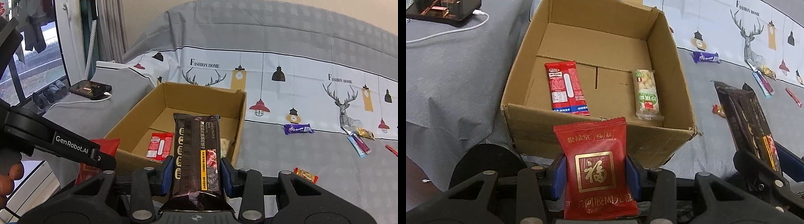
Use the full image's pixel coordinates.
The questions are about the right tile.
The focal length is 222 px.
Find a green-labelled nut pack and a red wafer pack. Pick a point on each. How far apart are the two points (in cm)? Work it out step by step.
Green-labelled nut pack: at (646, 94), depth ≈ 42.0 cm
Red wafer pack: at (566, 88), depth ≈ 41.5 cm
Gap across the image ≈ 15.4 cm
Depth gap = 42.0 − 41.5 = 0.5 cm
Total distance = √(gap across the image² + depth gap²) = √(15.4² + 0.5²) = 15.4 cm
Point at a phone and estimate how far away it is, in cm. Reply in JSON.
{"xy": [443, 8], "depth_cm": 29.9}
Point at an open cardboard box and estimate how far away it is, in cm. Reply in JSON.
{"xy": [663, 141], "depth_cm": 31.8}
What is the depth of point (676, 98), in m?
0.374
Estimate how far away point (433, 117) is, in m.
0.252
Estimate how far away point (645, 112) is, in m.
0.400
